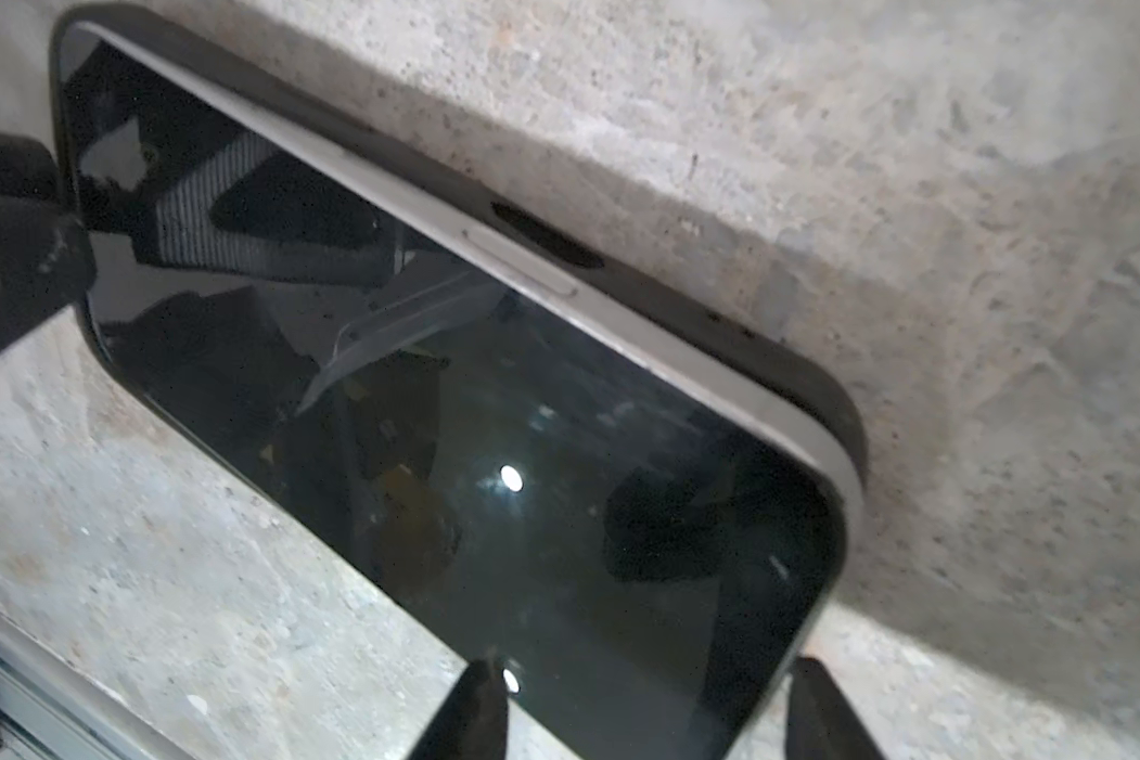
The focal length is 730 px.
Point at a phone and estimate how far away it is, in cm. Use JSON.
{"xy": [575, 464], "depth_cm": 10.2}
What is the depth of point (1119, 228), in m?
0.079
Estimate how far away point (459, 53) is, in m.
0.107
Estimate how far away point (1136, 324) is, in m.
0.081
